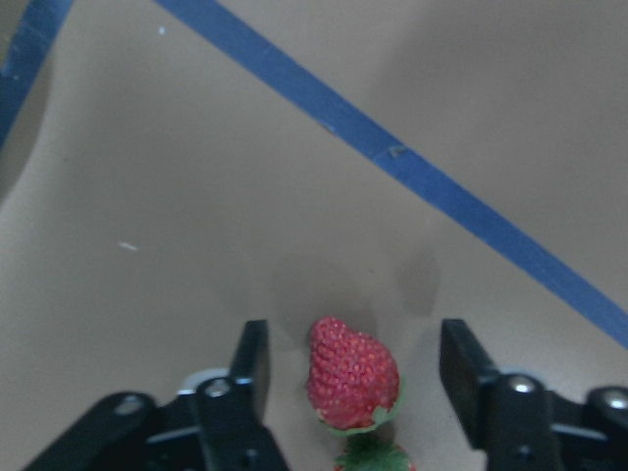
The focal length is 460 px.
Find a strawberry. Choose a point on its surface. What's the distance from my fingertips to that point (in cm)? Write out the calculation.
Where the fingertips would meet: at (354, 345), depth ≈ 15.9 cm
Strawberry: at (354, 382), depth ≈ 13.9 cm
Forward = object depth - fingertip depth = 13.9 - 15.9 = -2.0 cm
Right of the fingertips ≈ -0.1 cm
Down from the fingertips ≈ 0.6 cm
Straight-line distance = √(forward² + right² + down²) = √((-2.0)² + (-0.1)² + 0.6²) = 2.1 cm
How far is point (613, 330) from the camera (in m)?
0.161
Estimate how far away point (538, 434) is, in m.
0.084
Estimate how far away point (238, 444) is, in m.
0.082
